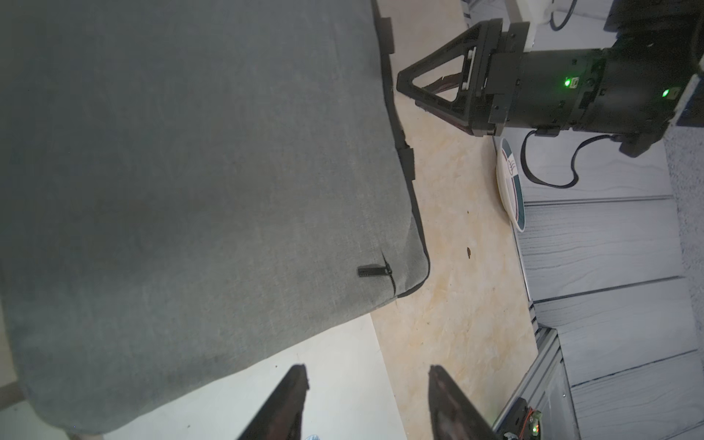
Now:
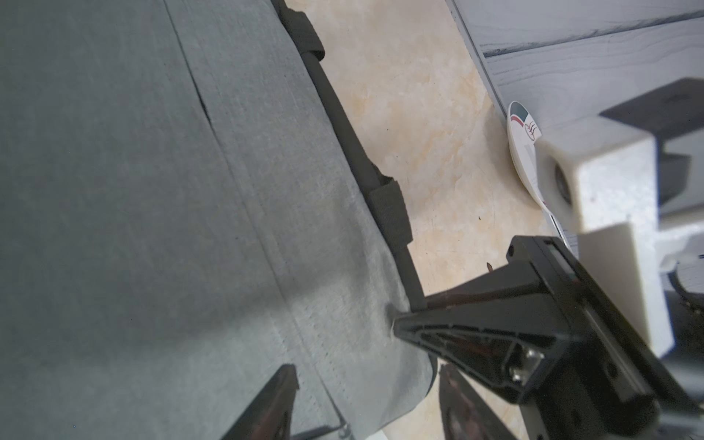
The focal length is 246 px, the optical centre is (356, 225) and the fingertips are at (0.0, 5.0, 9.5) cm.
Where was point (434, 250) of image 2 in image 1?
[433, 221]
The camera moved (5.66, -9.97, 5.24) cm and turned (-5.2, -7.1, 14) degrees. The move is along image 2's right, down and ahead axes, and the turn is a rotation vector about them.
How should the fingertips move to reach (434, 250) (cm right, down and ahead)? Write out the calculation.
Match in image 1: (433, 221)
Lens distortion: small
Corrected for the turn = (433, 221) rotated by (5.2, 7.1, -14) degrees = (462, 175)
Disparity in y = 175 - 250 = -75 px
Pixels from centre = 175 - 225 = -50 px
Depth = (focal length × move down - pixels from centre × move ahead) / disparity = (246 × (-9.97) - (-50) × 5.24) / (-75) = (-2452.62 - (-262)) / (-75) = -2190.62 / (-75) = 29.2 cm
Right of the camera ≈ 9.3 cm
Down from the camera ≈ 2.8 cm
From the fingertips = (right, down, depth) - fingertips = (9.3, 2.8, 29.2) - (0.0, 5.0, 9.5) = (9.3, -2.2, 19.7) cm
If I closed now, would that point be between the fingertips? no
